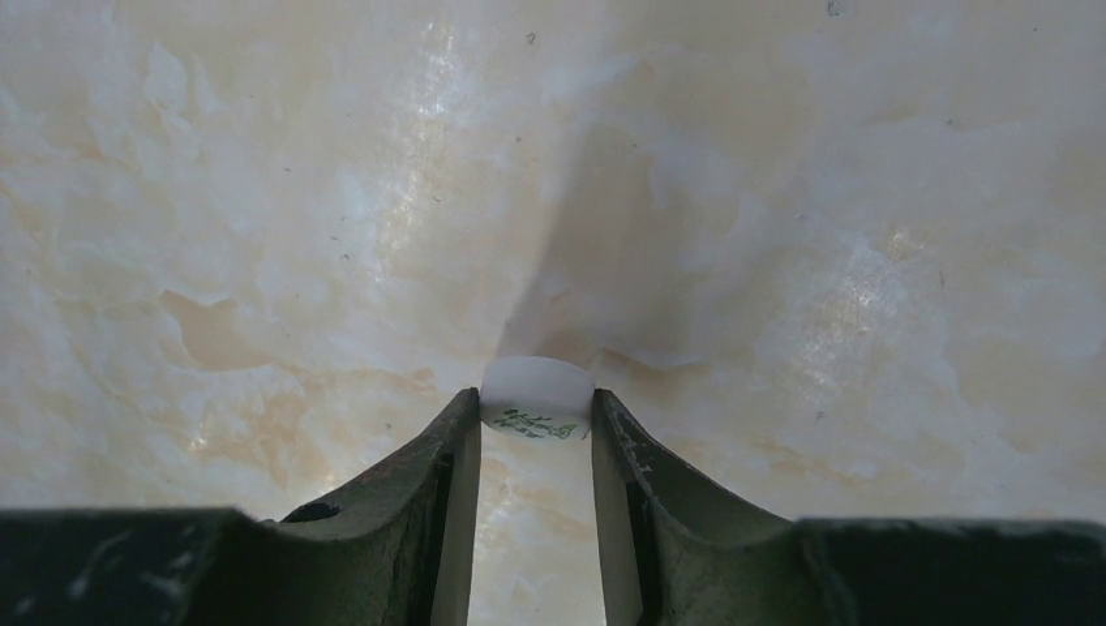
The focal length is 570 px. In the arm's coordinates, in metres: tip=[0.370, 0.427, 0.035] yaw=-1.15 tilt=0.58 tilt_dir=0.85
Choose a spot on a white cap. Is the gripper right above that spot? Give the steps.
White cap: pixel (535, 390)
Where the gripper would land: (538, 394)
Offset right in the image: about 0.003 m
Offset up in the image: about 0.007 m
Image right, in the arm's axes = (cos(yaw), sin(yaw)) = (cos(-1.15), sin(-1.15)) = (0.408, -0.913)
Image up, in the arm's axes = (-sin(yaw), cos(yaw)) = (0.913, 0.408)
Move = offset right * image right + offset up * image up = 0.003 * (0.408, -0.913) + 0.007 * (0.913, 0.408) = (0.008, 0.000) m
Goal = tip + move = (0.370, 0.427) + (0.008, 0.000) = (0.378, 0.427) m
Distance to move = sqrt(0.008^2 + 0.000^2) = 0.008 m
Lined up (within 0.02 m)? 0.008 < 0.02, so yes
